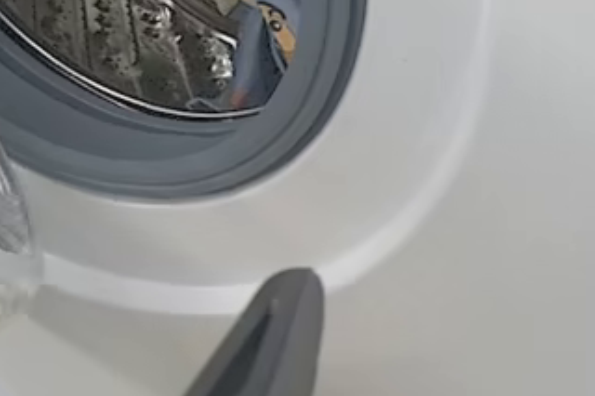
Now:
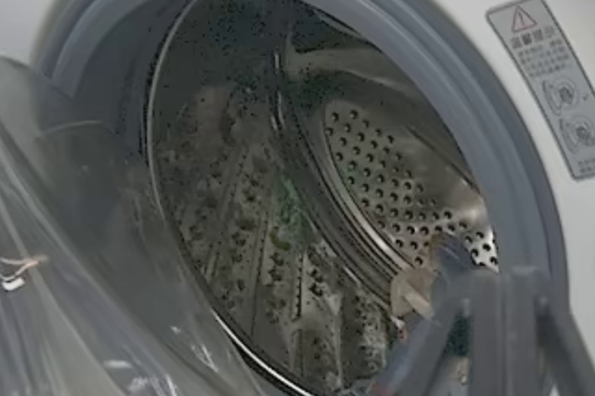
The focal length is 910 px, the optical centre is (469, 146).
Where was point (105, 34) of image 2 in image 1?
out of view
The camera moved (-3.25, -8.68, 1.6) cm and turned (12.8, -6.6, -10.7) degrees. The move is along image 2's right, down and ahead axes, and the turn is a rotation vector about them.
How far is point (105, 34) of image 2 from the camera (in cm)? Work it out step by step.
Match in image 1: out of view, so can't triangulate
Depth ~ 46.6 cm
